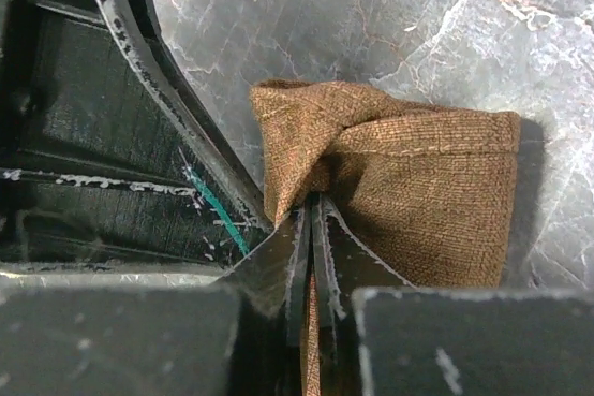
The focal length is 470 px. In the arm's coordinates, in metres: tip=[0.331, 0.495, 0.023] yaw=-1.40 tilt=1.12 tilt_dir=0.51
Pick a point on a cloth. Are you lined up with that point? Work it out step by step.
Cloth: at (409, 161)
Going straight down, the gripper lands at: (312, 204)
Gap right in the image ~ 0.035 m
Gap up in the image ~ 0.011 m
Image right, in the arm's axes = (cos(yaw), sin(yaw)) = (cos(-1.40), sin(-1.40)) = (0.170, -0.985)
Image up, in the arm's axes = (-sin(yaw), cos(yaw)) = (0.985, 0.170)
Move = gap right * image right + gap up * image up = 0.035 * (0.170, -0.985) + 0.011 * (0.985, 0.170) = (0.017, -0.033) m
New position = tip + move = (0.331, 0.495) + (0.017, -0.033) = (0.348, 0.462) m
Distance to move = sqrt(0.017**2 + (-0.033)**2) = 0.037 m
Lined up (within 0.02 m)? 0.037 >= 0.02, so no
